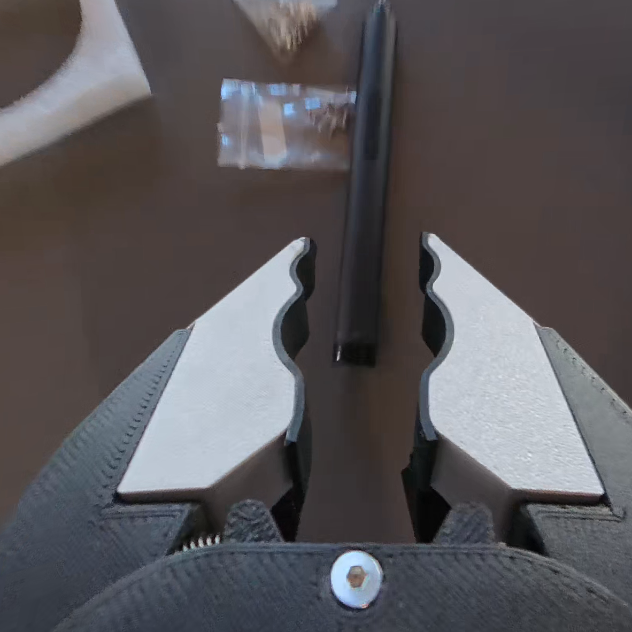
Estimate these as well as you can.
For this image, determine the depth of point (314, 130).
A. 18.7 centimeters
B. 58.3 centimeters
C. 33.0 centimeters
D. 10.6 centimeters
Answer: A.
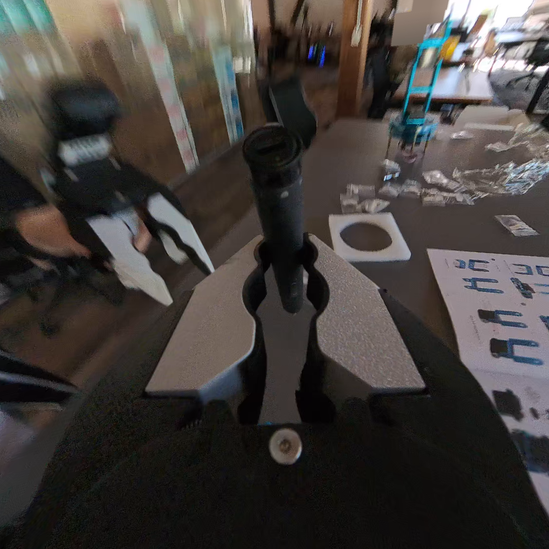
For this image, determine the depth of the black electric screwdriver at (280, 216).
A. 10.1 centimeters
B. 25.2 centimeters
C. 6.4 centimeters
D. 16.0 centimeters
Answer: A.
